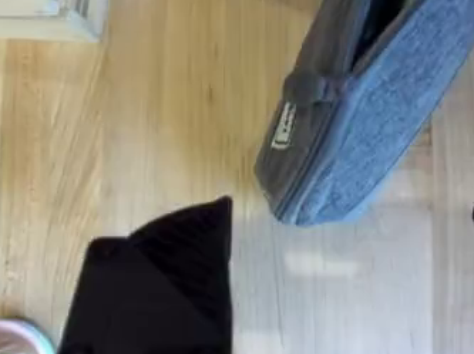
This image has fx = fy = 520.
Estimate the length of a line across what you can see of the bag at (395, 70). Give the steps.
Actual size ≈ 8.7 cm
Edges: (312, 24), (442, 96)
Size in pixels = sqrt((442 - 312)^2 + (96 - 24)^2) = 149 px
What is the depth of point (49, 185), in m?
0.402
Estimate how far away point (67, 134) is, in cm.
40.2
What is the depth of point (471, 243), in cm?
31.4
